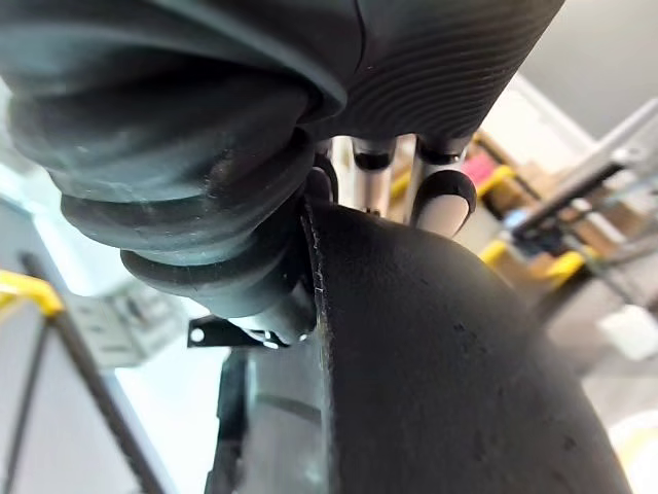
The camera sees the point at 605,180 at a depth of 97.6 centimeters.
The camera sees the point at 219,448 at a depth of 18.1 centimeters.
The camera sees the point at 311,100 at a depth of 6.4 centimeters.
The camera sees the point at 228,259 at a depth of 6.5 centimeters.
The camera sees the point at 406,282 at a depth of 6.5 centimeters.
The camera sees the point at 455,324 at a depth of 6.1 centimeters.
